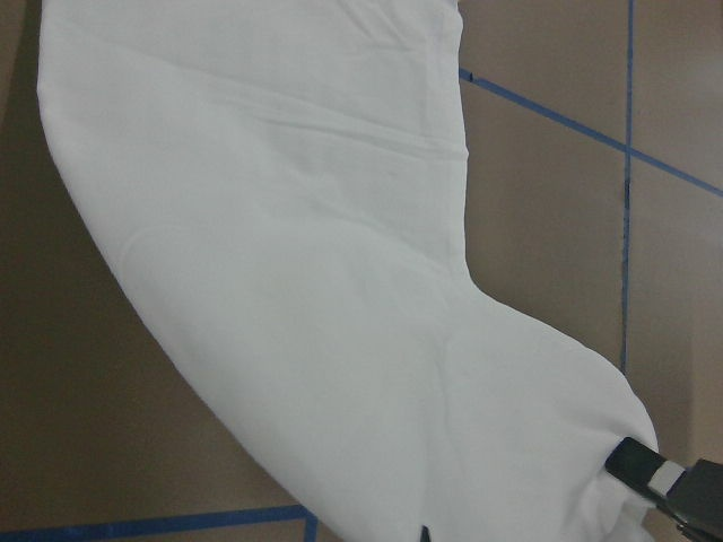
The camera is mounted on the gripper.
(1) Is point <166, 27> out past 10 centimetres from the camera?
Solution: Yes
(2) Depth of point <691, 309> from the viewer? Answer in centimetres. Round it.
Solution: 70 centimetres
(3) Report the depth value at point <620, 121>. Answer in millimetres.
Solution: 639 millimetres
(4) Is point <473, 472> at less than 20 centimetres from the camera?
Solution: No
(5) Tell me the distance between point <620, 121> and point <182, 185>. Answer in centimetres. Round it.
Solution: 54 centimetres
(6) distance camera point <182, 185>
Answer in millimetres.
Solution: 336 millimetres
